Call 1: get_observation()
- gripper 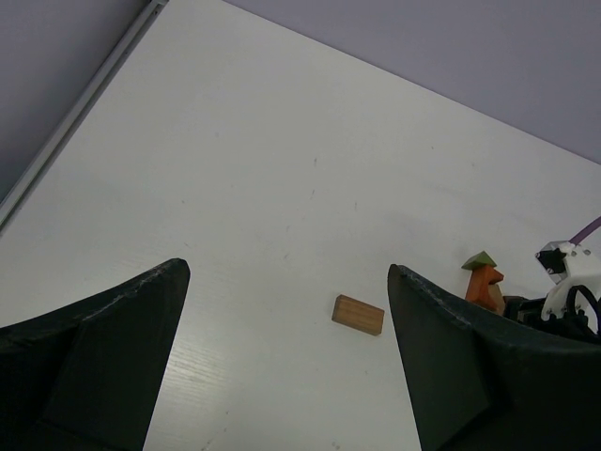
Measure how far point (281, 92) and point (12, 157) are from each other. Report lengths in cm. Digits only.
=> 36.1
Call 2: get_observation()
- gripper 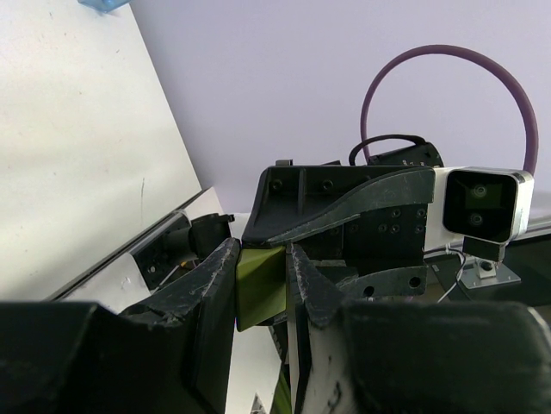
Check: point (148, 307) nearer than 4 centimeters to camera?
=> no
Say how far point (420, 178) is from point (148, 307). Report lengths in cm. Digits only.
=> 16.8
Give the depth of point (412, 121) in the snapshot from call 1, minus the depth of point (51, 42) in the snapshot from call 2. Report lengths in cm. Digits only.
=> 13.0
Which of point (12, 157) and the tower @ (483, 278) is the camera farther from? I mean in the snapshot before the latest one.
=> tower @ (483, 278)
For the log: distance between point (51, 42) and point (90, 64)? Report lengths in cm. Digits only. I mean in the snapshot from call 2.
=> 7.6
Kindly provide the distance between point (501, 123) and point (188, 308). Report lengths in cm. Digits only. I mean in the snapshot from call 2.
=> 86.7
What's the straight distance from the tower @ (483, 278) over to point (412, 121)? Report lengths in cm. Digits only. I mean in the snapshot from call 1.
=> 29.3
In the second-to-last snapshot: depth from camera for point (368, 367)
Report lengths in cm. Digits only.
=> 42.3
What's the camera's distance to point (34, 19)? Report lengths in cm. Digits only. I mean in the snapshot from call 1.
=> 38.8
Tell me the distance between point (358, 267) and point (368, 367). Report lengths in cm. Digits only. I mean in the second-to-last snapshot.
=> 12.3
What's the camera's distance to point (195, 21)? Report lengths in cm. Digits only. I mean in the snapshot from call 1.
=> 58.2
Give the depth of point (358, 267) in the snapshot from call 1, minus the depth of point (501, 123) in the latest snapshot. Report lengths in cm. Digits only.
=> -26.1
